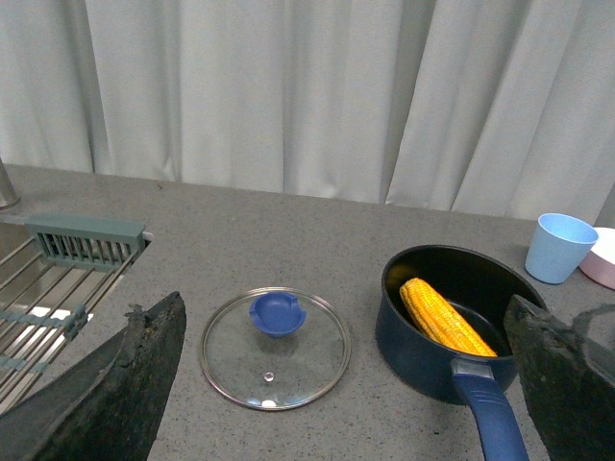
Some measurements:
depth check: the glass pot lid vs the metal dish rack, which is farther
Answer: metal dish rack
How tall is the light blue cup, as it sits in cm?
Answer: 8.1
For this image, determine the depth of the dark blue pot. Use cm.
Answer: 46.3
